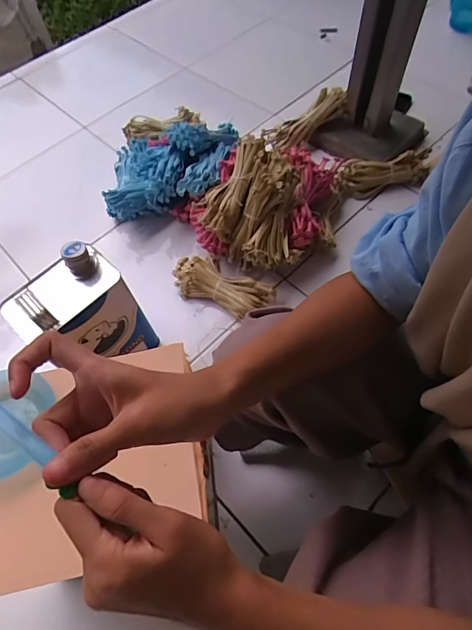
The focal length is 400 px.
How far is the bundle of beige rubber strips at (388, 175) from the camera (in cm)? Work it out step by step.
Edge pixels: (334, 182), (431, 167)
Actual size ≈ 23.3 cm
Size in the image = sqrt((431 - 334)^2 + (182 - 167)^2) = 98 px
Depth = focal length * actual size / size in the image = 400 * 23.3 / 98 = 95.1 cm
